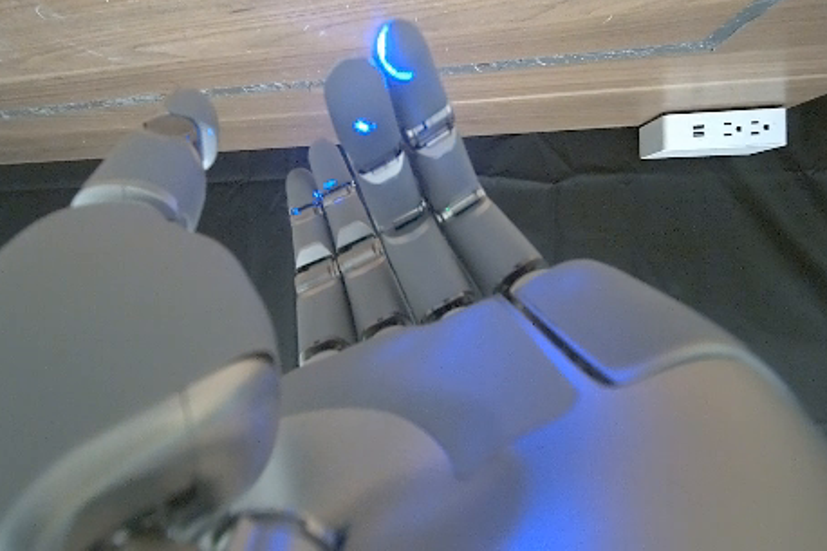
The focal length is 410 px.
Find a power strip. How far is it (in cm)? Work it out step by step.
Position in the image: (743, 132)
Edges: (712, 113), (714, 156)
Apparent size = √((714 - 712)² + (156 - 113)²) = 43 px
Real size ≈ 5.3 cm
Distance = focal length × real size / apparent size = 410 × 5.3 / 43 = 50.5 cm
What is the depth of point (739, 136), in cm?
50.0
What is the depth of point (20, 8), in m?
0.266
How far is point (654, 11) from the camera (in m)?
0.280
